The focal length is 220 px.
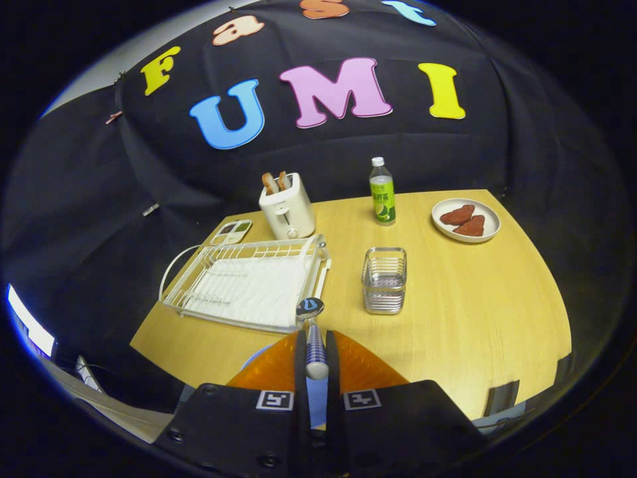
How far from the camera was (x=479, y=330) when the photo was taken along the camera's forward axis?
254 millimetres

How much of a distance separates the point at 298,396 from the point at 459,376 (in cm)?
29.9

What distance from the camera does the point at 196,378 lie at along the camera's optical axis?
0.308 meters

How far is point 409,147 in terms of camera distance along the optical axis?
692 millimetres

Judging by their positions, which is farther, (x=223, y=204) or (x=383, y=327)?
(x=223, y=204)

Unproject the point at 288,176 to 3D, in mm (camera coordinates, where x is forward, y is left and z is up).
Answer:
(704, 102, 244)

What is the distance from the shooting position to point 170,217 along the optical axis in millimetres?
925

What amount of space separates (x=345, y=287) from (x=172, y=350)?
46.9 cm

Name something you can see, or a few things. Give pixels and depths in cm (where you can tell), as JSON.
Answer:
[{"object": "orange translucent plate", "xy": [363, 368], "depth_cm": 8.5}, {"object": "small square silver wire basket", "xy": [384, 280]}, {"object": "white round plate", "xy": [466, 220], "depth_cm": 48.7}, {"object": "light wooden table", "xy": [472, 312], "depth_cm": 28.9}, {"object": "blue-and-white striped spoon", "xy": [314, 345]}, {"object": "cream toaster", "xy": [286, 209], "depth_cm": 55.7}]

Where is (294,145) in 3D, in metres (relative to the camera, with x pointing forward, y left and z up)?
(0.741, 0.087, 0.403)

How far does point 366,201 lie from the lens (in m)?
0.733

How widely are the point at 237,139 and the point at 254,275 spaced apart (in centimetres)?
61.2

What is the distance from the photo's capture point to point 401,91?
1.808ft

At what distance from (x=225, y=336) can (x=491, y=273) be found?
587 millimetres

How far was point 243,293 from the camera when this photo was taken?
49.6cm

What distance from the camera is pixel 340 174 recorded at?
804 millimetres

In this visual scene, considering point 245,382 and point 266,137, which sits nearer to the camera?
point 245,382
